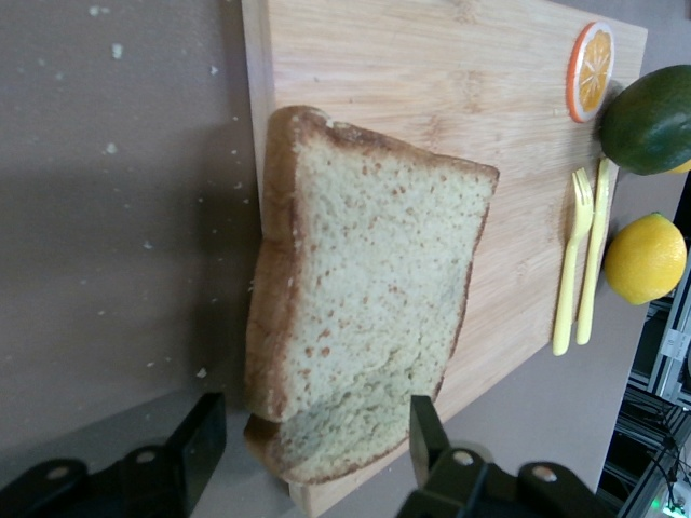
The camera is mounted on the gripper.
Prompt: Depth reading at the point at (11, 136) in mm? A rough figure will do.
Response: 106mm

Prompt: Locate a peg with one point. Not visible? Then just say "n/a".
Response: n/a

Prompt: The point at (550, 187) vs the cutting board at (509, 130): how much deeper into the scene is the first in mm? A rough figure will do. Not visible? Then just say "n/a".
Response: 47mm

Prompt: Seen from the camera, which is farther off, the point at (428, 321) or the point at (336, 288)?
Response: The point at (428, 321)

